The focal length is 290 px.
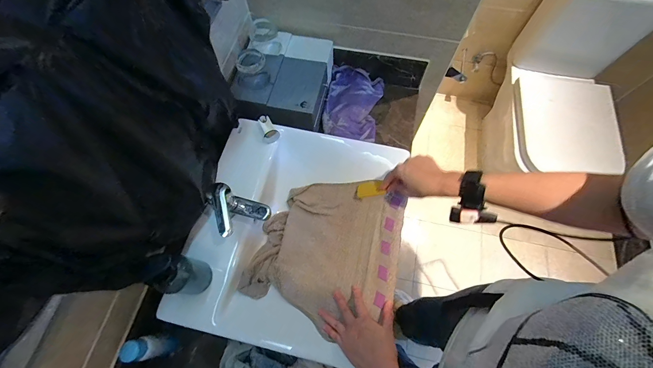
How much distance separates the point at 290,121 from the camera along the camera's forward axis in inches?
29.20

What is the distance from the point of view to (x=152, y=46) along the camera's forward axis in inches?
15.79

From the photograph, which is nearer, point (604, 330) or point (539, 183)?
point (604, 330)

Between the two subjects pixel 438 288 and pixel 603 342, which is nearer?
pixel 603 342

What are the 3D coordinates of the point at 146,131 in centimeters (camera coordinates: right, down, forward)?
(-27.0, -7.9, 42.9)

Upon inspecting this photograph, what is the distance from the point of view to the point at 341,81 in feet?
2.913

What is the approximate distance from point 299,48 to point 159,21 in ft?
1.609

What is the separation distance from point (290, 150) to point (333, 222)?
205 millimetres

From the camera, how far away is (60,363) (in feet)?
1.640

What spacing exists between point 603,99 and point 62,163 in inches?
66.53

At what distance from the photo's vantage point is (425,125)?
5.623 ft

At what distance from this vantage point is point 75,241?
0.338 meters

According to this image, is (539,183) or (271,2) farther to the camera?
(271,2)

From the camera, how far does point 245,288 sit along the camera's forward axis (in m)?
0.600

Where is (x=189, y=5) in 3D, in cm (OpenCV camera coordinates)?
(-21.2, -27.5, 44.1)

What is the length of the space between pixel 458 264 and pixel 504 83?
35.38 inches

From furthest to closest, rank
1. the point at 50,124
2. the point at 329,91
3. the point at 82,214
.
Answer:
the point at 329,91 > the point at 82,214 > the point at 50,124

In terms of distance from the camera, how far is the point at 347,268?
0.613 m

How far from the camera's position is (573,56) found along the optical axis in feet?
4.184

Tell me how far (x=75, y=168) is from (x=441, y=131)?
1688mm

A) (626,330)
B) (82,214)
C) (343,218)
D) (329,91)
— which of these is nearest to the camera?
(626,330)

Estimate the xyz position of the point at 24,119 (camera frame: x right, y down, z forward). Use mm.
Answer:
(-292, -63, 277)

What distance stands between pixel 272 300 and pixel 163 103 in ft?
1.389
